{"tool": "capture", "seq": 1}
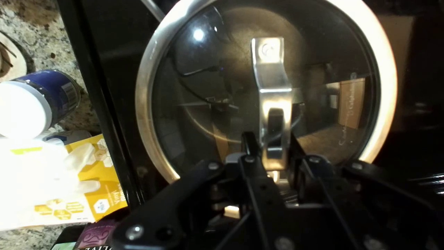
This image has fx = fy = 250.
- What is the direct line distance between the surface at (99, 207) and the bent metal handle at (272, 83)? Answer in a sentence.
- The direct distance between the surface at (99, 207) and the bent metal handle at (272, 83) works out to 33.4 cm.
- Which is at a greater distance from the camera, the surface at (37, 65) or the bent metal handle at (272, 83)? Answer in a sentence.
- In this photo, of the surface at (37, 65) and the bent metal handle at (272, 83), the more distant one is the surface at (37, 65).
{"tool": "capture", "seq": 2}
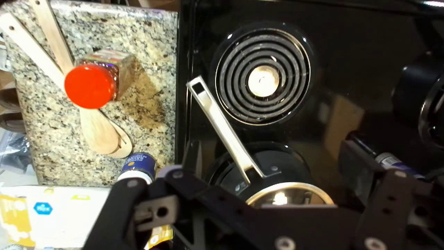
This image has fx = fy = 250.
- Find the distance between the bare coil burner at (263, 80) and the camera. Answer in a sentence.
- Seen from the camera, the bare coil burner at (263, 80) lies at a depth of 43.1 cm.
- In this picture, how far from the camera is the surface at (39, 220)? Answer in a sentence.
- The range from the camera to the surface at (39, 220) is 50.8 cm.
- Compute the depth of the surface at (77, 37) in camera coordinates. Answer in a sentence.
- The surface at (77, 37) appears at a camera distance of 43.0 cm.
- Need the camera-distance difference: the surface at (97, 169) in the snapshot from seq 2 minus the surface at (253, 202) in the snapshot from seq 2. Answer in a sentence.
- The front-to-back separation from the surface at (253, 202) in the snapshot from seq 2 back to the surface at (97, 169) in the snapshot from seq 2 is 16.1 cm.
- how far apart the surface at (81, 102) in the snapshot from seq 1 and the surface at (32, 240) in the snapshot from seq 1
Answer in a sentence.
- In the real scene, the surface at (81, 102) in the snapshot from seq 1 and the surface at (32, 240) in the snapshot from seq 1 are separated by 28.9 cm, point to point.
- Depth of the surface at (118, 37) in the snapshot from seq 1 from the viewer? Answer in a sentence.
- Along the camera's viewing axis, the surface at (118, 37) in the snapshot from seq 1 is 27.4 cm out.
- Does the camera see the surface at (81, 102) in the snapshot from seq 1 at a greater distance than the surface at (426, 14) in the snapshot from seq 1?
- yep
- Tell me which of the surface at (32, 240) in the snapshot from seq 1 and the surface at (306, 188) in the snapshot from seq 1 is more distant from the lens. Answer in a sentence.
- Seen from the camera, of the surface at (32, 240) in the snapshot from seq 1 and the surface at (306, 188) in the snapshot from seq 1 the further one is the surface at (32, 240) in the snapshot from seq 1.
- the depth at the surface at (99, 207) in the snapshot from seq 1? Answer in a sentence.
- The surface at (99, 207) in the snapshot from seq 1 lies at roughly 36.4 cm from the camera.
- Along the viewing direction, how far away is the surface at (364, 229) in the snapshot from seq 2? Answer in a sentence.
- Relative to the camera, the surface at (364, 229) in the snapshot from seq 2 sits at a depth of 7.5 cm.
